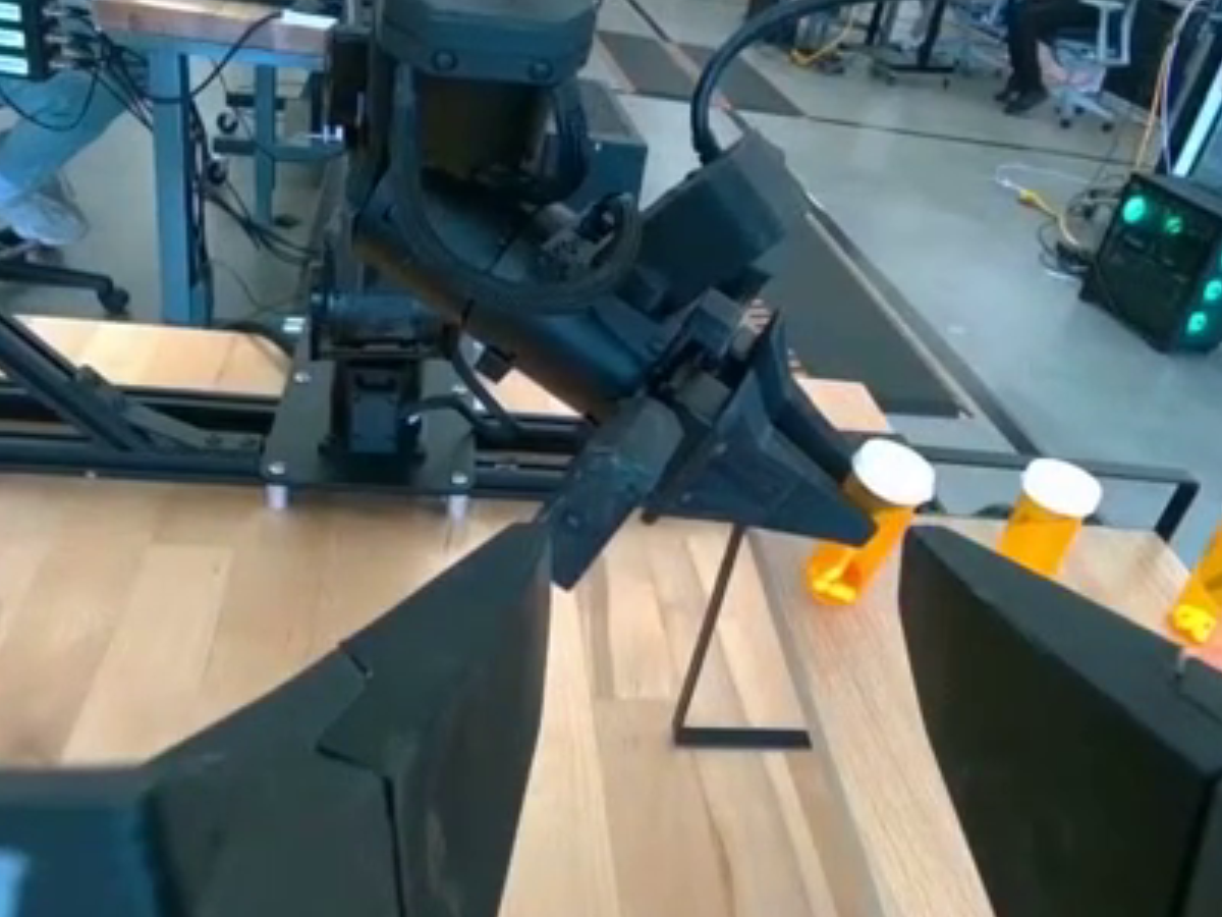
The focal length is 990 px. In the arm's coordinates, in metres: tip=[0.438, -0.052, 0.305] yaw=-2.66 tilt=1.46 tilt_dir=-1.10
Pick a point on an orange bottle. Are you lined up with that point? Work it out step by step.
Orange bottle: pixel (844, 570)
Where the gripper would land if it went straight down: below the picture
Offset right in the picture ≈ 0.086 m
Offset up in the picture ≈ 0.205 m
Picture right, in the arm's axes = (cos(yaw), sin(yaw)) = (cos(-2.66), sin(-2.66)) = (-0.886, -0.463)
Picture up, in the arm's axes = (-sin(yaw), cos(yaw)) = (0.463, -0.886)
Move = offset right × picture right + offset up × picture up = 0.086 × (-0.886, -0.463) + 0.205 × (0.463, -0.886) = (0.019, -0.221) m
New position = tip + move = (0.438, -0.052) + (0.019, -0.221) = (0.457, -0.273) m
Length of the move = √(0.019² + (-0.221)²) = 0.222 m
Lined up (within 0.02 m)? 0.222 ≥ 0.02, so no
